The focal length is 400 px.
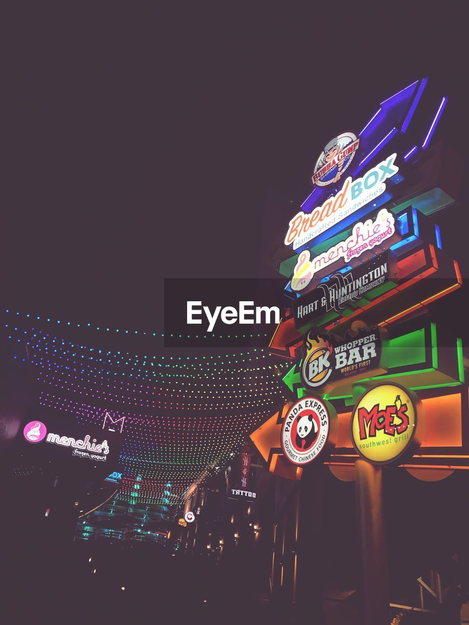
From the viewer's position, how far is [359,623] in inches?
205

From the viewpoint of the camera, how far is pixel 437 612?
6.18 m

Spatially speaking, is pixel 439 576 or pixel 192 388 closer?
pixel 439 576

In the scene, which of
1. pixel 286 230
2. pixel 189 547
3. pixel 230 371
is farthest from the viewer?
pixel 189 547

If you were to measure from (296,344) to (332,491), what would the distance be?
122 inches

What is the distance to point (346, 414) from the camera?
745cm

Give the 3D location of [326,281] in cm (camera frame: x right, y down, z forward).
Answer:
(192, -66, 838)

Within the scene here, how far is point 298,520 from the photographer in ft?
30.2

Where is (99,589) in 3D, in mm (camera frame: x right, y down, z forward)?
(-3818, 7851, 11383)

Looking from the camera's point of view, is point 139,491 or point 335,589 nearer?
point 335,589

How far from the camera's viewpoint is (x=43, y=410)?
14703 millimetres

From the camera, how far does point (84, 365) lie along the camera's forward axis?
1437 centimetres

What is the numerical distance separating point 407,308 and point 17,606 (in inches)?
395

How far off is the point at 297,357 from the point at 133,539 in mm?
74474

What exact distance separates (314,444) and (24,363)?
943 cm

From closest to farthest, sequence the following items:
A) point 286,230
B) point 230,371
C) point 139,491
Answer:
1. point 286,230
2. point 230,371
3. point 139,491

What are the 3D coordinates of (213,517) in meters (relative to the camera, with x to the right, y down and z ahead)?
(-1.97, 19.53, 38.16)

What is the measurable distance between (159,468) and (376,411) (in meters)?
23.5

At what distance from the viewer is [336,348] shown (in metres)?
6.99

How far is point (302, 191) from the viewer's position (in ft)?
40.1

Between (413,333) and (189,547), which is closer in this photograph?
(413,333)

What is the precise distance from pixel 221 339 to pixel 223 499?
2280 centimetres

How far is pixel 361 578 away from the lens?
526cm
